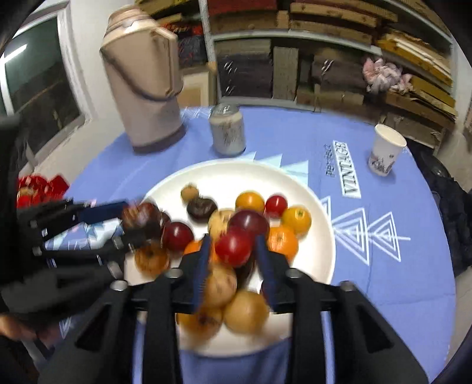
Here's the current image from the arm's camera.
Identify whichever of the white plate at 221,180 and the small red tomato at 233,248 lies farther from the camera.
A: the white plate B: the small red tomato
A: the white plate
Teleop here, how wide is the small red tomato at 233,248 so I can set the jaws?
3 cm
